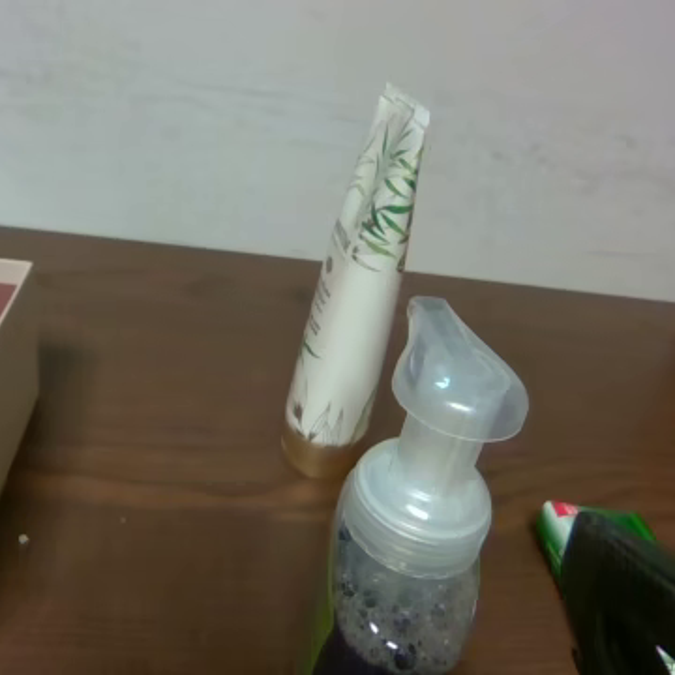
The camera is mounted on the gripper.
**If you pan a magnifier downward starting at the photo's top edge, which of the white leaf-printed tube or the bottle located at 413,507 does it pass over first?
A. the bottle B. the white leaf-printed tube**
B.

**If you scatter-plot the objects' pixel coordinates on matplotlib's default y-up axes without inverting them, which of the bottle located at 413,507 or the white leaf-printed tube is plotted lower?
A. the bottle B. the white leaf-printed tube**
B.

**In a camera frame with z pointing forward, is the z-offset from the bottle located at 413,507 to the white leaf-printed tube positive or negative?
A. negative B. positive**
B.

